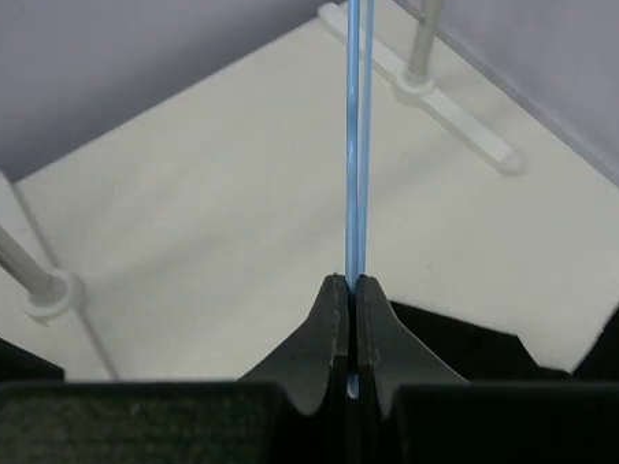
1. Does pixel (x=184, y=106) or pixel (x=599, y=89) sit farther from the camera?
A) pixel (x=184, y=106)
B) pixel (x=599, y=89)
A
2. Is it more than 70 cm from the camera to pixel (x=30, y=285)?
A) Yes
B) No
B
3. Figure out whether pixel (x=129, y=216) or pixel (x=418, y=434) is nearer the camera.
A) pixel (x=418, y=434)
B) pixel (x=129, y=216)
A
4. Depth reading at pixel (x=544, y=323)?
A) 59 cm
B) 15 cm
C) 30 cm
A
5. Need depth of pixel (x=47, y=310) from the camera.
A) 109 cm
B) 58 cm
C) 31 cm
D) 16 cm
B
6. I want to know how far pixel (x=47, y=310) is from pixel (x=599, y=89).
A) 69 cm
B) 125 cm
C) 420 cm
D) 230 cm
A
